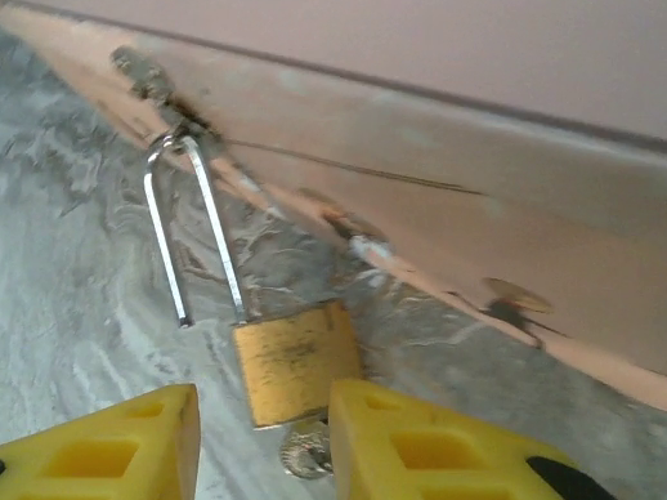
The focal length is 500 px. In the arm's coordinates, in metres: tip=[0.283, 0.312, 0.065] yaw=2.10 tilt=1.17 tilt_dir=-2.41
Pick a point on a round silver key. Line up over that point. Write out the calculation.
Round silver key: pixel (305, 450)
Going straight down, the gripper lands at: (344, 456)
Offset right in the image ≈ -0.010 m
Offset up in the image ≈ 0.002 m
Image right, in the arm's axes = (cos(yaw), sin(yaw)) = (cos(2.10), sin(2.10)) = (-0.505, 0.863)
Image up, in the arm's axes = (-sin(yaw), cos(yaw)) = (-0.863, -0.505)
Move = offset right * image right + offset up * image up = -0.010 * (-0.505, 0.863) + 0.002 * (-0.863, -0.505) = (0.003, -0.010) m
Target = tip + move = (0.283, 0.312) + (0.003, -0.010) = (0.286, 0.302) m
Distance to move = sqrt(0.003^2 + (-0.010)^2) = 0.010 m
Lined up before the move (within 0.02 m)? 0.010 < 0.02, so yes
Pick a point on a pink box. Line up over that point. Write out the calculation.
Pink box: pixel (425, 22)
Going straight down, the gripper lands at: (344, 456)
Offset right in the image ≈ 0.046 m
Offset up in the image ≈ 0.033 m
Image right, in the arm's axes = (cos(yaw), sin(yaw)) = (cos(2.10), sin(2.10)) = (-0.505, 0.863)
Image up, in the arm's axes = (-sin(yaw), cos(yaw)) = (-0.863, -0.505)
Move = offset right * image right + offset up * image up = 0.046 * (-0.505, 0.863) + 0.033 * (-0.863, -0.505) = (-0.052, 0.023) m
Target = tip + move = (0.283, 0.312) + (-0.052, 0.023) = (0.231, 0.335) m
Distance to move = sqrt((-0.052)^2 + 0.023^2) = 0.057 m
Lined up before the move (within 0.02 m)? 0.057 >= 0.02, so no
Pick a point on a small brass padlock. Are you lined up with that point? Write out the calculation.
Small brass padlock: pixel (294, 358)
Going straight down, the gripper lands at: (344, 456)
Offset right in the image ≈ -0.002 m
Offset up in the image ≈ 0.018 m
Image right, in the arm's axes = (cos(yaw), sin(yaw)) = (cos(2.10), sin(2.10)) = (-0.505, 0.863)
Image up, in the arm's axes = (-sin(yaw), cos(yaw)) = (-0.863, -0.505)
Move = offset right * image right + offset up * image up = -0.002 * (-0.505, 0.863) + 0.018 * (-0.863, -0.505) = (-0.015, -0.011) m
Target = tip + move = (0.283, 0.312) + (-0.015, -0.011) = (0.268, 0.301) m
Distance to move = sqrt((-0.015)^2 + (-0.011)^2) = 0.019 m
Lined up (within 0.02 m)? 0.019 < 0.02, so yes
